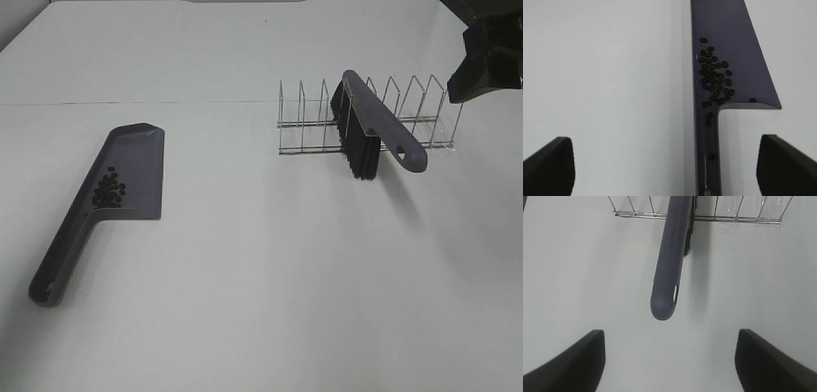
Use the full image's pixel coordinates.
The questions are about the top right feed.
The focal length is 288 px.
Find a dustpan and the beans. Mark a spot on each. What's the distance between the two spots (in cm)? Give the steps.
Dustpan: at (728, 28), depth: about 45.9 cm
Beans: at (717, 76), depth: about 42.2 cm
Offset across the image: about 8.0 cm
Depth offset = 45.9 - 42.2 = 3.7 cm
Distance = sqrt(offset across the image^2 + depth offset^2) = sqrt(8.0^2 + 3.7^2) = 8.8 cm
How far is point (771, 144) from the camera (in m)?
0.11
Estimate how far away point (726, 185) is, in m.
0.36
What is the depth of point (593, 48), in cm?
44.3
